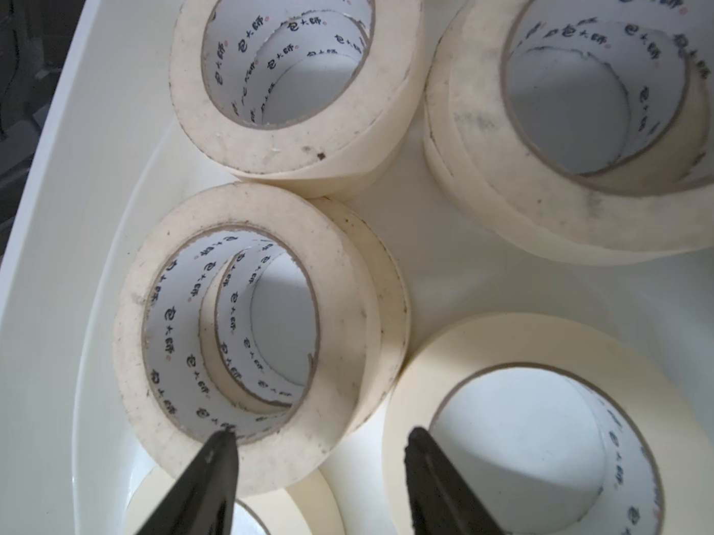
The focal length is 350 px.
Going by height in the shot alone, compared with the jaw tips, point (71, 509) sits lower.
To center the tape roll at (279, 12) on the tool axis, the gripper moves 2.1 centimeters to the left and 11.3 centimeters up.
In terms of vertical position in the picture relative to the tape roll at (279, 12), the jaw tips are further down.
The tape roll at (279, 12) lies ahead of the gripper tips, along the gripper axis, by 15.3 centimeters.
